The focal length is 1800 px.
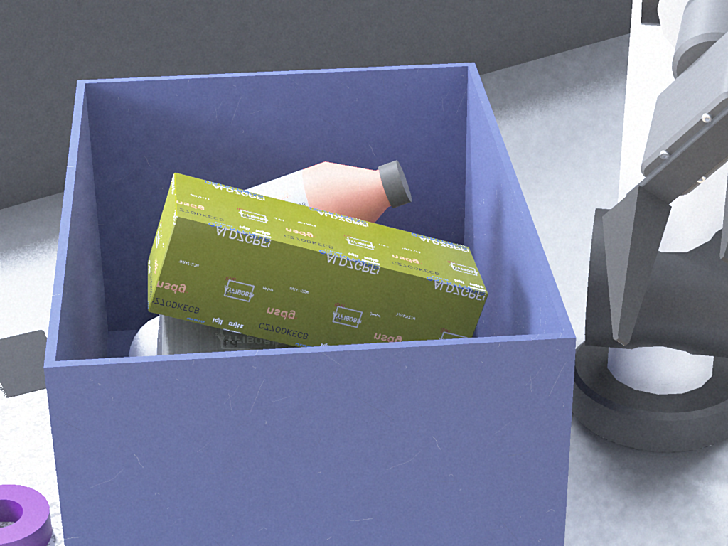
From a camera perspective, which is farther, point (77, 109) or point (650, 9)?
point (77, 109)

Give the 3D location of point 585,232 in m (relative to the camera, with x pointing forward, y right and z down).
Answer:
(1.593, 0.196, -0.036)

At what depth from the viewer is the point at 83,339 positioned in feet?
3.955

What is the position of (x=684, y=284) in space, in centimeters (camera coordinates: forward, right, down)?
(125.1, 22.3, 0.8)

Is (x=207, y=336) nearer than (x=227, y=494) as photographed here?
No

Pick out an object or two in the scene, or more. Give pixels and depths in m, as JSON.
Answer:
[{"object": "box", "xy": [305, 272], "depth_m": 1.106}]

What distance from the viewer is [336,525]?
1.073 m

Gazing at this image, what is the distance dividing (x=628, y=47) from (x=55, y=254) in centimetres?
71.9

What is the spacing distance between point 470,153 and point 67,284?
38.8cm

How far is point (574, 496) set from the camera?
1257 millimetres

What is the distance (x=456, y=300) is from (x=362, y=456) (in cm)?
13.1

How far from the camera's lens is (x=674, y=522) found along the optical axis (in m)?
1.230

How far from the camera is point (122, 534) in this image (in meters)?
1.062

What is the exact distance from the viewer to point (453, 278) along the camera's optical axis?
1131 mm

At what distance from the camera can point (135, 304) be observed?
1.439 metres

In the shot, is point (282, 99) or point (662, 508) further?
point (282, 99)

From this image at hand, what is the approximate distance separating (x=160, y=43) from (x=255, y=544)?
2.324 feet

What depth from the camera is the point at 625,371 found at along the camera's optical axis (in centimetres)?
131.1
